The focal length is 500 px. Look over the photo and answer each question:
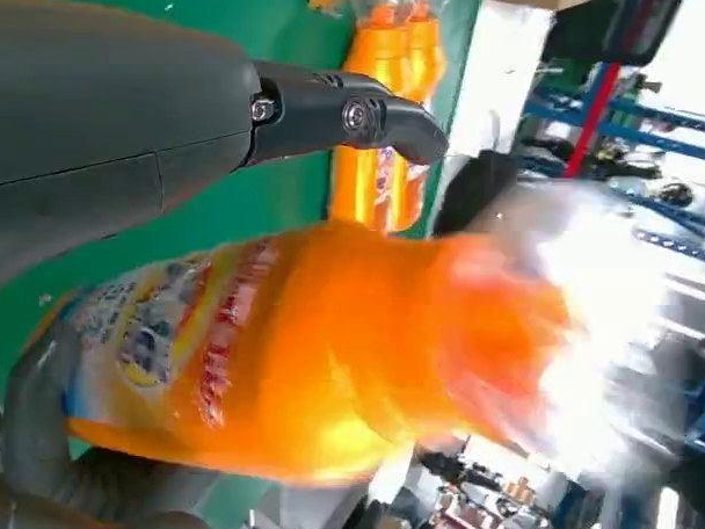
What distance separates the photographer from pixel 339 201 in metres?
0.546

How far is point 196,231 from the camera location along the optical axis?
16.17 inches

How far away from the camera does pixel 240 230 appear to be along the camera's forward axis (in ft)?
1.518

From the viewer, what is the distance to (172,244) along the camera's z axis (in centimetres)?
38.8

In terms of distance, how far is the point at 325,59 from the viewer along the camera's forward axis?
1.594 ft
